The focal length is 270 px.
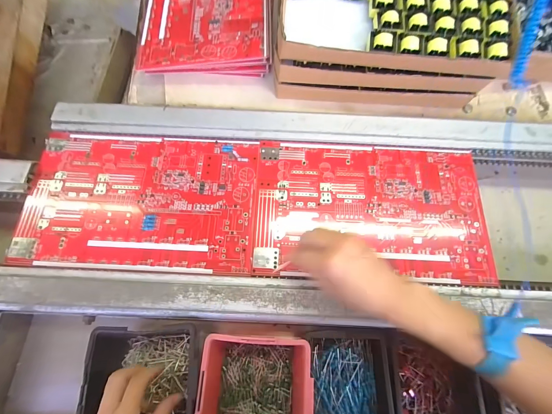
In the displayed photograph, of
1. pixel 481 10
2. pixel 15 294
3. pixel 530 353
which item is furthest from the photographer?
pixel 481 10

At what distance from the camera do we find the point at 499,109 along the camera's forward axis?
448mm

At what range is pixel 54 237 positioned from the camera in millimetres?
357

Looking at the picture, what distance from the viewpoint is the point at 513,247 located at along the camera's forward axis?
0.47m

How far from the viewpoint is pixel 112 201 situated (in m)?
0.38

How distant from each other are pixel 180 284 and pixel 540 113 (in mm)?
628

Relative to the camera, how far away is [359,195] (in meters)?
0.38

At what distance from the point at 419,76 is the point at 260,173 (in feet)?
0.85

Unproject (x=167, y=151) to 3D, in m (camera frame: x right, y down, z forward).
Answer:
(-0.162, -0.083, 0.403)

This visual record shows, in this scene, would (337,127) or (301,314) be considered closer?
(301,314)

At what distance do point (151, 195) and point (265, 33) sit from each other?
0.950 ft

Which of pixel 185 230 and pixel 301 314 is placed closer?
pixel 301 314

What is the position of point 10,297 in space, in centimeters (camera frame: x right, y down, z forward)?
(-32.0, 10.9, 32.5)

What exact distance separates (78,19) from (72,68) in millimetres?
146

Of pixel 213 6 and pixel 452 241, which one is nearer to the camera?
pixel 452 241

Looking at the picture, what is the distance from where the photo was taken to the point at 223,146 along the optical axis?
15.91 inches

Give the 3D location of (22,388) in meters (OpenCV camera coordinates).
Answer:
(-0.326, 0.233, 0.346)

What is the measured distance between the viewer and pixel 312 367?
0.33 m

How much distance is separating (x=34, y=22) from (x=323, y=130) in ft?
1.73

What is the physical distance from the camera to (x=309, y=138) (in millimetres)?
408

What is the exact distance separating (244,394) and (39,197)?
0.38 metres

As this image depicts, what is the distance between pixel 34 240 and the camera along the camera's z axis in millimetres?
357

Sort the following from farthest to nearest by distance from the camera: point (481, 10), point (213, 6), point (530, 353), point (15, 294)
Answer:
point (213, 6)
point (481, 10)
point (15, 294)
point (530, 353)
